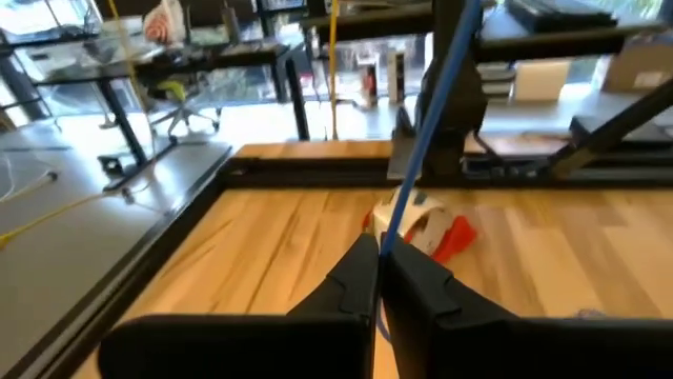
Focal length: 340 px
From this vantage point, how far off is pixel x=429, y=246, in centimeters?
36.4cm

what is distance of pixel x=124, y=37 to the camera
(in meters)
2.051m

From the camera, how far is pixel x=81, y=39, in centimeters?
214.6cm

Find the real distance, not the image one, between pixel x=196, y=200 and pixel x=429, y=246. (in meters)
0.359m

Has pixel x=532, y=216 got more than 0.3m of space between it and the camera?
Yes

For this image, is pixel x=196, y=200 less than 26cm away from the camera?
No

